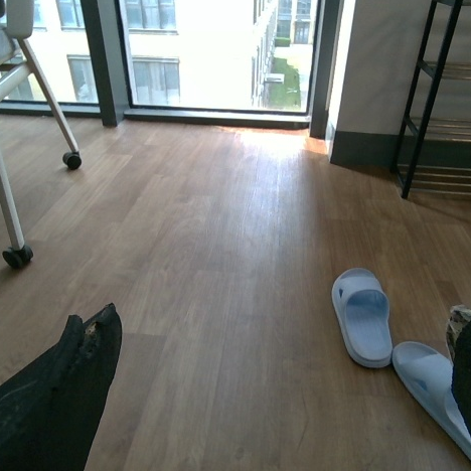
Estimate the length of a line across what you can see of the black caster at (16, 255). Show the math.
Real size: about 5.7 cm
Endpoints: (8, 264), (27, 245)
Apparent size = sqrt((27 - 8)^2 + (264 - 245)^2) = 27 px
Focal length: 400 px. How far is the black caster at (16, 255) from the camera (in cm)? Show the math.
Depth = focal length * real size / apparent size = 400 * 5.7 / 27 = 84.4 cm
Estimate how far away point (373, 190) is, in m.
1.22
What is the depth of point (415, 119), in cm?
126.7
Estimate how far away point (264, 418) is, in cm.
61.0
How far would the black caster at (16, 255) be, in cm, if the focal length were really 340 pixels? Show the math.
Depth = focal length * real size / apparent size = 340 * 5.7 / 27 = 71.8 cm
